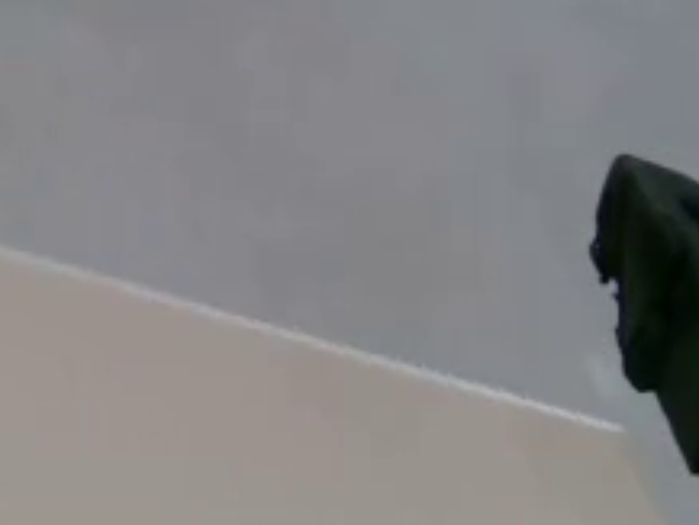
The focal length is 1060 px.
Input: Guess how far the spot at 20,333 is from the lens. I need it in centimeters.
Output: 63.9cm.
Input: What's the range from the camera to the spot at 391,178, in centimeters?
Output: 71.5cm.
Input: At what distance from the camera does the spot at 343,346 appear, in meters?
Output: 0.778m.
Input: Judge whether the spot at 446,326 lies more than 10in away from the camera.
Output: Yes.
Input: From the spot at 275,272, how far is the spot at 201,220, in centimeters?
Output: 6.6cm.
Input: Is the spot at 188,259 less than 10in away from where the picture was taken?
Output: No.
